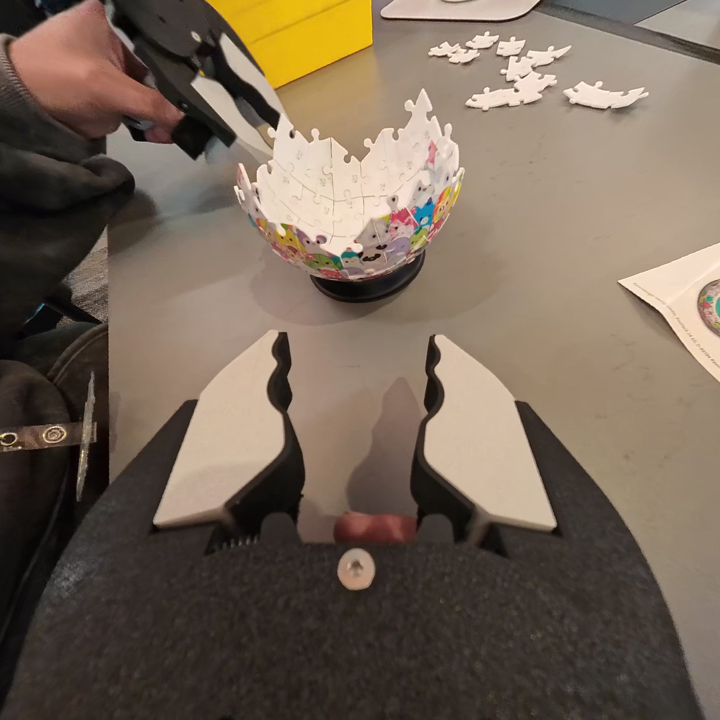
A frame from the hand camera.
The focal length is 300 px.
**Question:** What's the range from the camera to the half-built puzzle ball seen at (350,210)?
**Answer:** 0.241 meters

**Question:** The half-built puzzle ball seen at (350,210) from the spot at pixel (533,279), distance?
**Answer:** 0.145 meters

**Question:** Estimate the camera's range to the spot at pixel (542,193).
**Answer:** 0.235 meters

**Question:** How far back from the lens is the spot at pixel (533,279)?
**Answer:** 0.201 meters

